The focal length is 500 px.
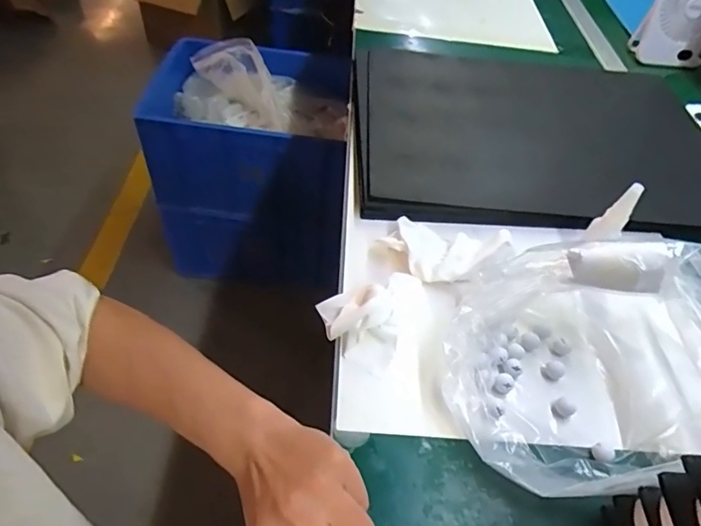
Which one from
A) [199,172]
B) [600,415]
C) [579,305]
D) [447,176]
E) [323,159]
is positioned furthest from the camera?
[199,172]

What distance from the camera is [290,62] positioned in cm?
145.4

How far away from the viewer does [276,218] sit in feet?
4.433

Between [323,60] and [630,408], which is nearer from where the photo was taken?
[630,408]

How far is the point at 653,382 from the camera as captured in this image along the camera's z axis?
0.463 metres

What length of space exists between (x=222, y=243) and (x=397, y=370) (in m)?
1.138

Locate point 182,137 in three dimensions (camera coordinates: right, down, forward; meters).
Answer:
(-0.410, -0.305, 1.225)

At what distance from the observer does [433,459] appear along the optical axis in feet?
1.319

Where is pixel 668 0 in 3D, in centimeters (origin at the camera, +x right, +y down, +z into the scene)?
(54.9, -45.2, 86.7)

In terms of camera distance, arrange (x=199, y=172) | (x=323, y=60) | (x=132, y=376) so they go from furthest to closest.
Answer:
(x=323, y=60), (x=199, y=172), (x=132, y=376)

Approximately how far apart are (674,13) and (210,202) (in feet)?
3.662

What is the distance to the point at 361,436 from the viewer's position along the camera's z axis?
16.07 inches

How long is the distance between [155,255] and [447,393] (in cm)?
148.2

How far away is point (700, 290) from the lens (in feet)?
1.362

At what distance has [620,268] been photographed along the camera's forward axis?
40.3 cm

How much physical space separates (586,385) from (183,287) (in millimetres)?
1440

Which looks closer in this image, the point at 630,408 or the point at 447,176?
the point at 630,408

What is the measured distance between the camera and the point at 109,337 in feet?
1.261

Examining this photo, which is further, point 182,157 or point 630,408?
point 182,157

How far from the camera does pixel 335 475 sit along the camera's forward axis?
280 mm

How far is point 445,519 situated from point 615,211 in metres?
0.341

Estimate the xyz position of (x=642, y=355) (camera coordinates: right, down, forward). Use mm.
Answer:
(281, 90, 484)

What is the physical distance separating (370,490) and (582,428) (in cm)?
18.9
